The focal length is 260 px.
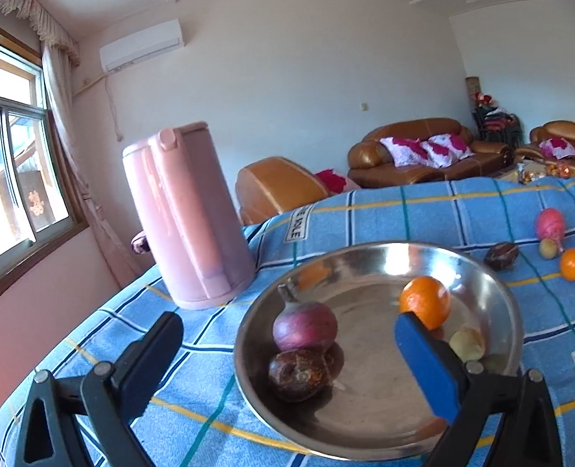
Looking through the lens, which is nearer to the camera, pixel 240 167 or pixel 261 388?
pixel 261 388

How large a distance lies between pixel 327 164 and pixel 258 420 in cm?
260.2

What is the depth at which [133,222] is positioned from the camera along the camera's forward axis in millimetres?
2096

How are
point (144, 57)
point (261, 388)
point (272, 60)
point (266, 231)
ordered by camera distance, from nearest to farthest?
point (261, 388) < point (266, 231) < point (144, 57) < point (272, 60)

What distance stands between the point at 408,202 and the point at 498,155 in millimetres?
3154

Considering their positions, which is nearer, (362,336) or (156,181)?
(362,336)

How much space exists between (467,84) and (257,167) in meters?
4.238

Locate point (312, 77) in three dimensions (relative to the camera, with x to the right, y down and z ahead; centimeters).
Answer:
(25.8, -162.8, 229.4)

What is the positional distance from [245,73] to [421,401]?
103.07 inches

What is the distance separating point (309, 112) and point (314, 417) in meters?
2.629

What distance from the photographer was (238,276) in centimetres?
33.2

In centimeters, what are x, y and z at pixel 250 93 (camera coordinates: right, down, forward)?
(-35.3, -134.1, 215.9)

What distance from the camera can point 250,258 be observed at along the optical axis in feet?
1.203

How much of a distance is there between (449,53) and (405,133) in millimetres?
2291

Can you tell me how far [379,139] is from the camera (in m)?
2.416

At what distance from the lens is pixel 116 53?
4.786 feet

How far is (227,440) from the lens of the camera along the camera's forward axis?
13.5cm

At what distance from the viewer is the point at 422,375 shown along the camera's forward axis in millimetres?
74

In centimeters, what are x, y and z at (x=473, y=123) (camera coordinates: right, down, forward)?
(303.4, -183.6, 306.7)

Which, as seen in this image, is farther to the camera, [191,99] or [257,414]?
[191,99]

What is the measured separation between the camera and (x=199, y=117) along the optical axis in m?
2.073

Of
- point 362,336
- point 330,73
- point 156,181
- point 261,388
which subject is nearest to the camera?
point 261,388

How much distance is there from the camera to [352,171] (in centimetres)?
254.4
